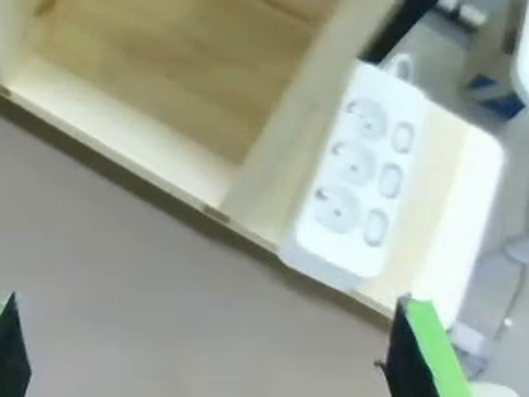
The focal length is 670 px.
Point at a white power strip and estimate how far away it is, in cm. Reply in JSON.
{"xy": [336, 242], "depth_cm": 45.6}
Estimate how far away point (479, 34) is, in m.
1.895
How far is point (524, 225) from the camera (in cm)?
173.4
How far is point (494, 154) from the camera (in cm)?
56.5
